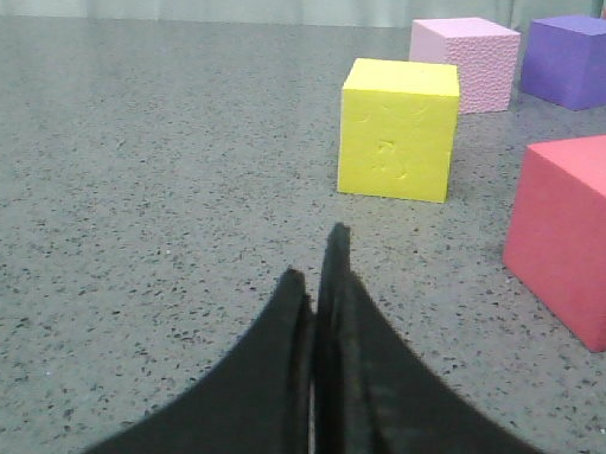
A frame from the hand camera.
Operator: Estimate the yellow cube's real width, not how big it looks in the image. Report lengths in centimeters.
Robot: Roughly 5.8 centimeters.
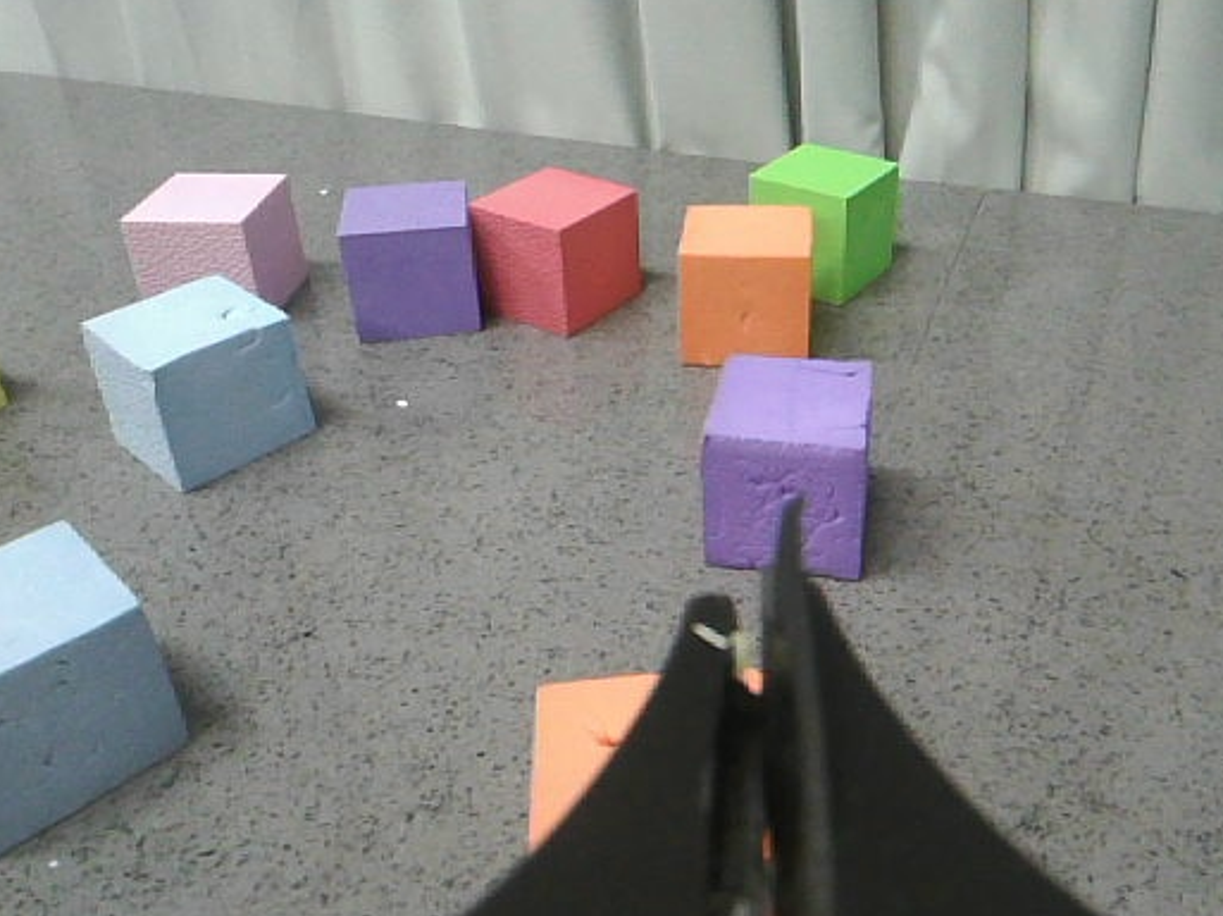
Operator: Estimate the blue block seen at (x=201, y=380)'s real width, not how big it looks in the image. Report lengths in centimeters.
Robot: Roughly 8.3 centimeters.
